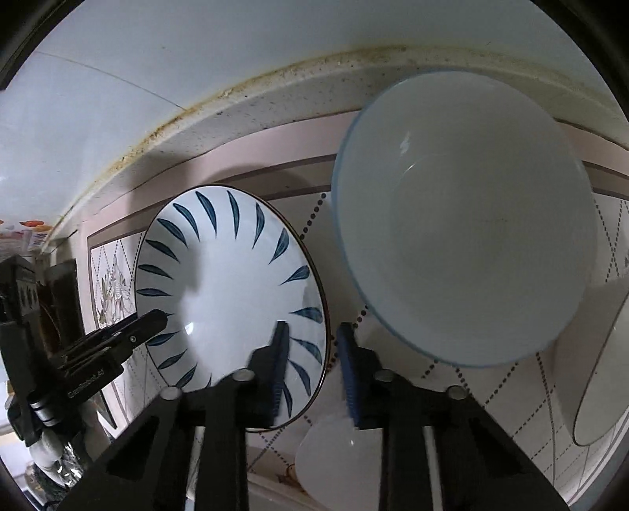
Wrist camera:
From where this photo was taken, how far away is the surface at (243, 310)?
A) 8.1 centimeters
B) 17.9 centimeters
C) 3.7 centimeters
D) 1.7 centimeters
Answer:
B
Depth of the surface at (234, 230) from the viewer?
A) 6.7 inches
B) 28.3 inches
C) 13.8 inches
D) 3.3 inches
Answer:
A
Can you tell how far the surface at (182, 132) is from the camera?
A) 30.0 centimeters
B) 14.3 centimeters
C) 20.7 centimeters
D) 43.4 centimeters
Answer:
B
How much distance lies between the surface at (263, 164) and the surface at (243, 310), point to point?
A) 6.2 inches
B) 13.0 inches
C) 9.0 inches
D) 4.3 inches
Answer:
D
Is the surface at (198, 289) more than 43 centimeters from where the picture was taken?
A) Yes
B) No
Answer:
B
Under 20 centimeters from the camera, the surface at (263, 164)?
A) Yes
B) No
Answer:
A
